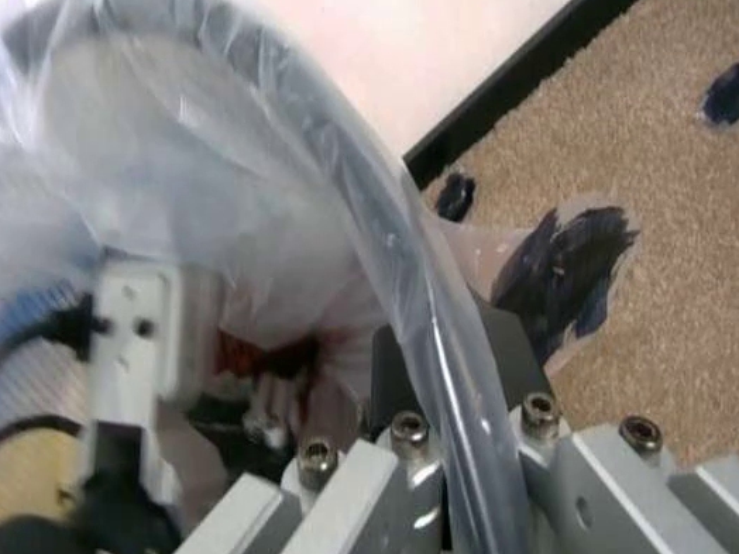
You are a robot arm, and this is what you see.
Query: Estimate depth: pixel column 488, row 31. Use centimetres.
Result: 47.0 cm
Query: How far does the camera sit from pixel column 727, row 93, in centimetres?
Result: 40.4 cm
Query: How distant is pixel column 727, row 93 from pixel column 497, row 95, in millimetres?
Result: 214 mm
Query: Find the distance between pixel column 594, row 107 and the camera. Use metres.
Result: 0.475 m
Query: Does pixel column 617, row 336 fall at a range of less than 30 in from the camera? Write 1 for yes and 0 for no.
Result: 1
